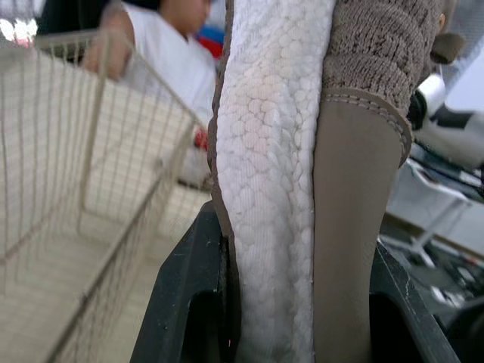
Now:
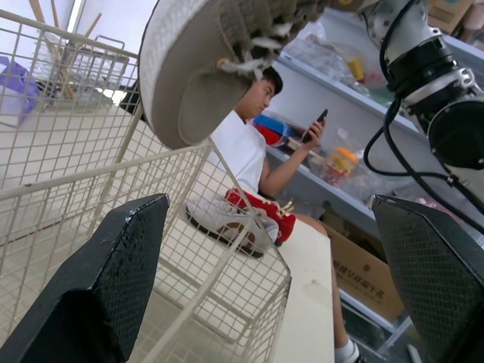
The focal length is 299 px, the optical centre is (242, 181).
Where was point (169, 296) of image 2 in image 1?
hidden
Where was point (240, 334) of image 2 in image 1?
hidden
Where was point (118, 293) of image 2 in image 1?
on the gripper
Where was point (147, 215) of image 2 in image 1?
on the gripper
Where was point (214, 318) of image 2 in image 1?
hidden
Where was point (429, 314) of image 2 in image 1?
on the gripper
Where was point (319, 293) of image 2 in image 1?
hidden
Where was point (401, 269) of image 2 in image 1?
on the gripper
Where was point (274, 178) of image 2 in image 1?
hidden
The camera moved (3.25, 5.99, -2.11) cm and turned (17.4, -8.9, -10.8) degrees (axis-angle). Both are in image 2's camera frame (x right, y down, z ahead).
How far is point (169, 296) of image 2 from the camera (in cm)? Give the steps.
In image 1: hidden, so can't triangulate
Estimated depth ≈ 35.2 cm
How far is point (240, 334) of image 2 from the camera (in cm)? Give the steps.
In image 1: hidden, so can't triangulate
Estimated depth ≈ 35.5 cm
